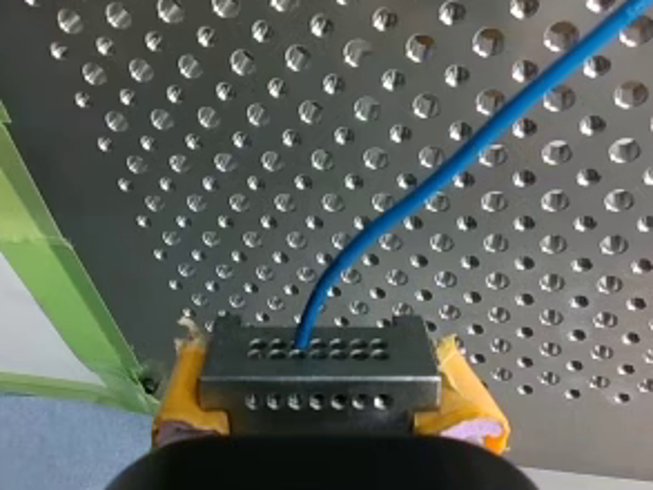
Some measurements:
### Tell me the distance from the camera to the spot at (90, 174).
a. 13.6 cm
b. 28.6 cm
b.

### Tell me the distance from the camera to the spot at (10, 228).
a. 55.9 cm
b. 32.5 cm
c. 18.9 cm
b.

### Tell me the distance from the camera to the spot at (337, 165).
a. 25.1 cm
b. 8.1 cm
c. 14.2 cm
a.

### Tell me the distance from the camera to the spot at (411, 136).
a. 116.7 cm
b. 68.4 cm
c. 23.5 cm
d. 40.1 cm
c.

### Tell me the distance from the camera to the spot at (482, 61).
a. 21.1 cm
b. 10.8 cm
a.

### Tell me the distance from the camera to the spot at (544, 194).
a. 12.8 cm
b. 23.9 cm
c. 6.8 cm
b.

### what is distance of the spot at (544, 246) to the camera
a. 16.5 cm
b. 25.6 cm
b.

